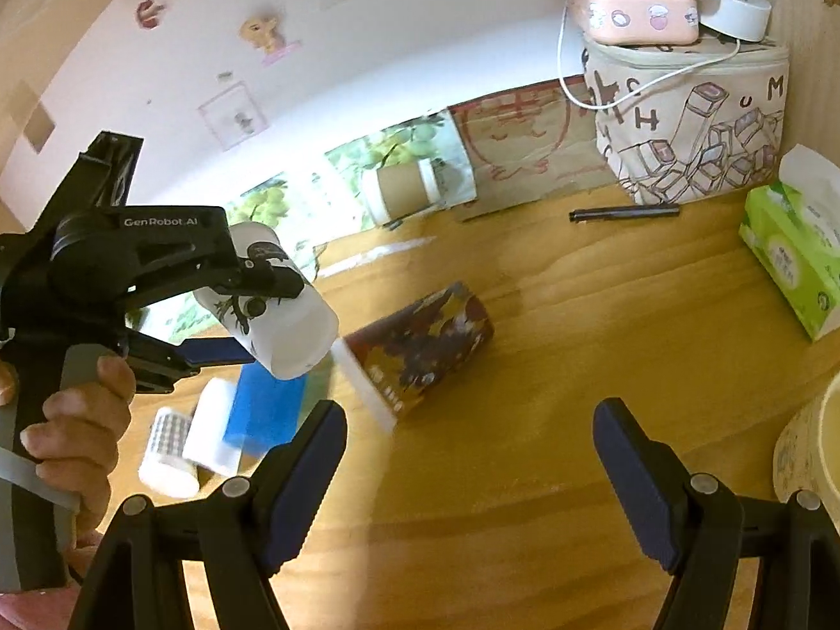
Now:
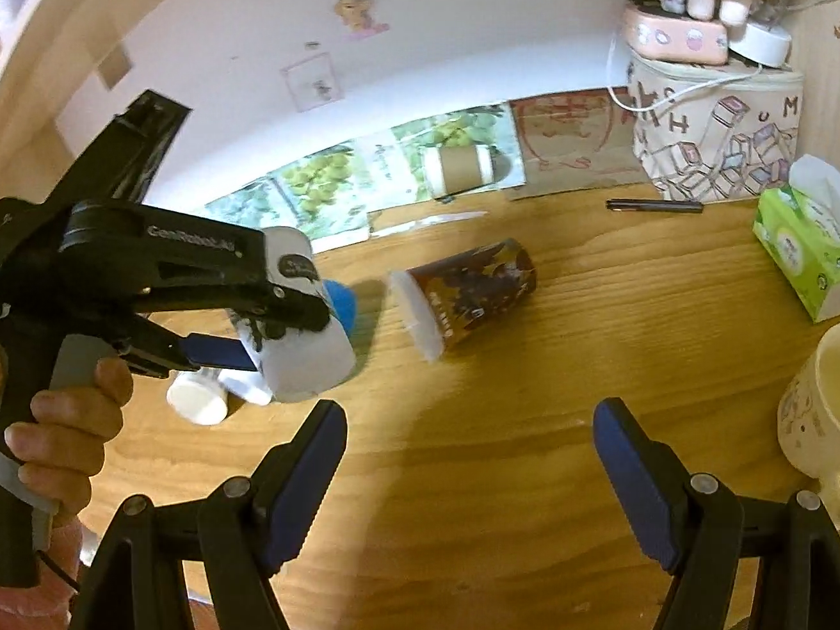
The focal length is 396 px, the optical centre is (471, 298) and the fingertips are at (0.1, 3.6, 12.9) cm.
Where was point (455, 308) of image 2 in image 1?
[402, 380]
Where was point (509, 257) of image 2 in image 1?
[457, 308]
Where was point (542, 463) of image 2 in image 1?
[517, 534]
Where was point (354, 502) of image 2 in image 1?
[323, 580]
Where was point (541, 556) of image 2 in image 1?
[521, 628]
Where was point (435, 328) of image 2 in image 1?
[383, 404]
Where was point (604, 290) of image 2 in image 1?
[575, 325]
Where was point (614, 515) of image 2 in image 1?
[593, 581]
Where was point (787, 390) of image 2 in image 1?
[783, 437]
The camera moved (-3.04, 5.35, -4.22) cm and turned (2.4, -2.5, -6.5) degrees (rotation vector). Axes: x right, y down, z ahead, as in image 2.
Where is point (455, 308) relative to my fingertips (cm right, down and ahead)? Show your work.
Match in image 1: (402, 380)
Lens distortion: small
Corrected for the turn = (402, 380) rotated by (-2.4, 2.5, 6.5) degrees = (409, 389)
Parallax in y = 389 − 308 = 81 px
Pixels from centre = 389 − 298 = 91 px
Depth = (focal length × move down − pixels from centre × move ahead) ÷ parallax = (396 × 5.35 − 91 × (-4.22)) ÷ 81 = (2118.6 − (-384.02)) ÷ 81 = 2502.62 ÷ 81 = 30.9 cm
Right of the camera = (x − centre x) × depth ÷ focal length = (455 − 471) × 30.9 ÷ 396 = -1.2 cm
Down from the camera = (y − centre y) × depth ÷ focal length = (308 − 298) × 30.9 ÷ 396 = 0.8 cm
Offset = (right, down, depth) − fingertips = (-1.2, 0.8, 30.9) − (0.1, 3.6, 12.9) = (-1.3, -2.8, 18.0) cm
Would the fingertips close on that exact spot? no
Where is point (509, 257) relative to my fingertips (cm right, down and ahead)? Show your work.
Match in image 1: (457, 308)
Lens distortion: small
Corrected for the turn = (457, 308) rotated by (-2.4, 2.5, 6.5) degrees = (472, 324)
Parallax in y = 324 − 257 = 67 px
Pixels from centre = 324 − 298 = 26 px
Depth = (focal length × move down − pixels from centre × move ahead) ÷ parallax = (396 × 5.35 − 26 × (-4.22)) ÷ 67 = (2118.6 − (-109.72)) ÷ 67 = 2228.32 ÷ 67 = 33.3 cm
Right of the camera = (x − centre x) × depth ÷ focal length = (509 − 471) × 33.3 ÷ 396 = 3.2 cm
Down from the camera = (y − centre y) × depth ÷ focal length = (257 − 298) × 33.3 ÷ 396 = -3.4 cm
Offset = (right, down, depth) − fingertips = (3.2, -3.4, 33.3) − (0.1, 3.6, 12.9) = (3.1, -7.0, 20.4) cm
Would the fingertips close on that exact spot? no
